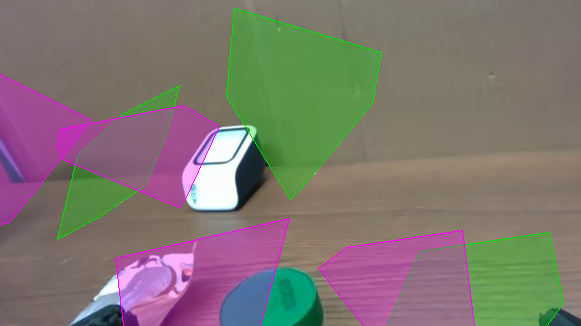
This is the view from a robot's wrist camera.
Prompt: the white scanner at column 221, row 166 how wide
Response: Approximately 12.6 cm

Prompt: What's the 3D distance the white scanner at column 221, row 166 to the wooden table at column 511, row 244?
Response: Approximately 39.1 cm

